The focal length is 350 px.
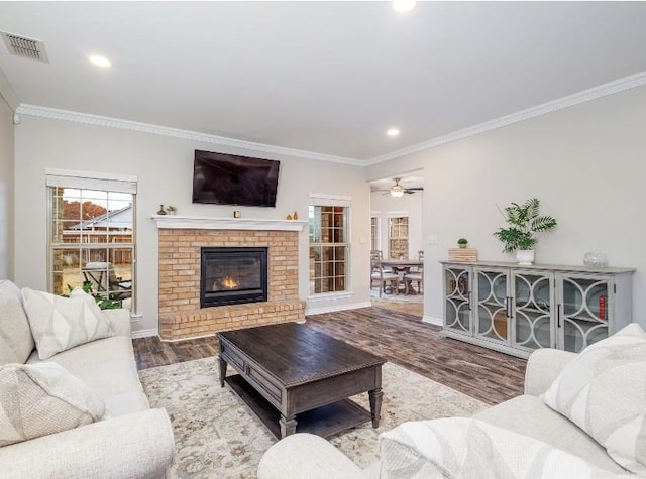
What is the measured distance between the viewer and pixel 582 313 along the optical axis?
323 centimetres

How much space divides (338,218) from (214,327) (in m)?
2.85

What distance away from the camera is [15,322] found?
2172 millimetres

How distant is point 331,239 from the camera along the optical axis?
6258mm

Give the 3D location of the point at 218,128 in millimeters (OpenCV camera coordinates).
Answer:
(-1352, -1437, 4590)

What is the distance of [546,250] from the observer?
387 cm

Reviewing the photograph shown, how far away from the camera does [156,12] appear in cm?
225

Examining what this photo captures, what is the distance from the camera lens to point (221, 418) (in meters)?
2.42

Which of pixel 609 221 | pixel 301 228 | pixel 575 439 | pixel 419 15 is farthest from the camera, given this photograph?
pixel 301 228

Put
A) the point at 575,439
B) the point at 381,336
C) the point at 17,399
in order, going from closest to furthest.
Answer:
the point at 17,399, the point at 575,439, the point at 381,336

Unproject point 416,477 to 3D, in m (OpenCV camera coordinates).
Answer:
(0.17, 0.43, 0.64)

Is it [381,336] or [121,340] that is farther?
[381,336]

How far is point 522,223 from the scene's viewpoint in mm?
4020

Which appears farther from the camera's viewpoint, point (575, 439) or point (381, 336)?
point (381, 336)

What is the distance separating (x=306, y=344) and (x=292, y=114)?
8.64 ft

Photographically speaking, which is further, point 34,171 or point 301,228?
point 301,228

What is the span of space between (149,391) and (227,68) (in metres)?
2.71

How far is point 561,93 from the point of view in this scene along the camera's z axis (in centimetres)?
351

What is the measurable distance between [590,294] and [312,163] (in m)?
4.11

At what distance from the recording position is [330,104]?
3738 millimetres

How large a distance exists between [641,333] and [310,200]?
4.79 metres

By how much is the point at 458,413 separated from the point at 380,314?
10.9 feet

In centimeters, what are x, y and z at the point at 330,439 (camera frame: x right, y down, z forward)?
(5, 120, 213)
